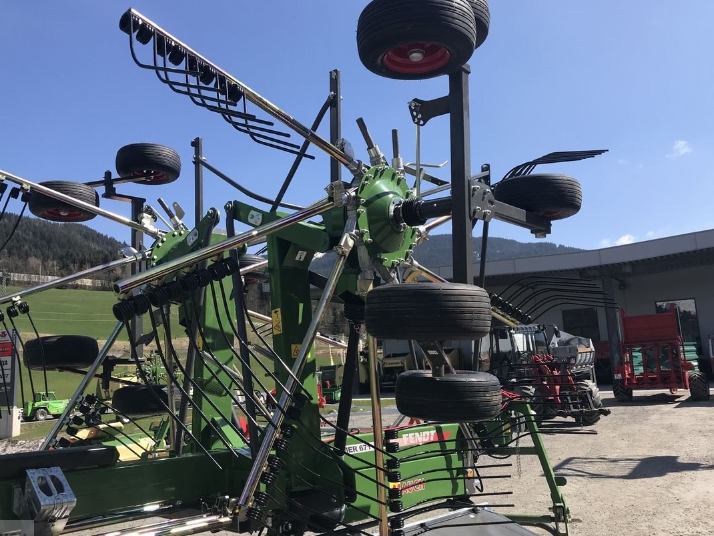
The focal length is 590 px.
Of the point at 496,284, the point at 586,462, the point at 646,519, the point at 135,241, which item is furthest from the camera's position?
the point at 496,284

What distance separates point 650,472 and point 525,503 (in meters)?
2.68

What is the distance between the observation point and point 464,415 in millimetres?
2594

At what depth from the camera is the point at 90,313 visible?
5231 cm

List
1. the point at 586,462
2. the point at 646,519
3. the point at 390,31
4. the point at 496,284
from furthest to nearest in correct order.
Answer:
the point at 496,284
the point at 586,462
the point at 646,519
the point at 390,31

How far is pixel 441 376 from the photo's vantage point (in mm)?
2721

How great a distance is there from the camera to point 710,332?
25503 millimetres

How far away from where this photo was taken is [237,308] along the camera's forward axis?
331 centimetres

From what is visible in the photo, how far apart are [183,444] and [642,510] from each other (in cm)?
482

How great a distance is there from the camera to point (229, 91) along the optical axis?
324cm

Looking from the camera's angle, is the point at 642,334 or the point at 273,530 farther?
the point at 642,334

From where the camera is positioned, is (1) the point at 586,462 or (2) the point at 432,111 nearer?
(2) the point at 432,111

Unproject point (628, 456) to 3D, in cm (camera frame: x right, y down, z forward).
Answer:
(423, 294, 920)

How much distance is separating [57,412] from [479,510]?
17.2 metres

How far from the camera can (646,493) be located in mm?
6828

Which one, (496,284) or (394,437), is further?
(496,284)

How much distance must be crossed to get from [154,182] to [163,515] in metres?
3.33

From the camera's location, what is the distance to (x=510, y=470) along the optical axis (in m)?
8.31

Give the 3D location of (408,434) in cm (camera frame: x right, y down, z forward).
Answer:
(36, 117, 411)

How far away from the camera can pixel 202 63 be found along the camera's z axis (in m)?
3.17

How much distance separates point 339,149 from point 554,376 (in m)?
1.84

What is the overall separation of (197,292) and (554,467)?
666 centimetres

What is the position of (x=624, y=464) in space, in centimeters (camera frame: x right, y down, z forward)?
(391, 287, 860)
